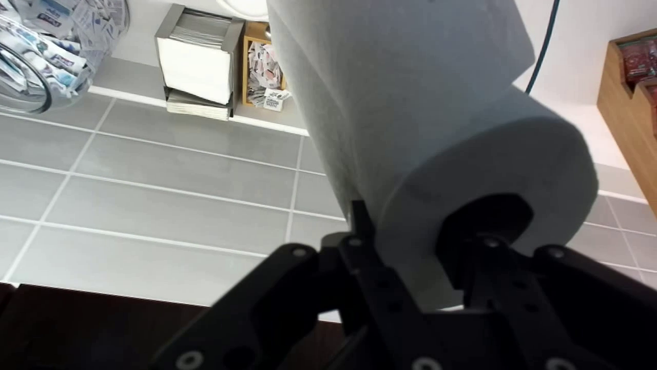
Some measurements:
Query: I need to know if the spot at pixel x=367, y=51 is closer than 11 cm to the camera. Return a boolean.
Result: False
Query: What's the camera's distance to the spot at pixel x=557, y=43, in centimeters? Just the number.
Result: 74.0
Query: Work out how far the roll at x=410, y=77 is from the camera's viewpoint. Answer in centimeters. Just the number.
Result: 13.4
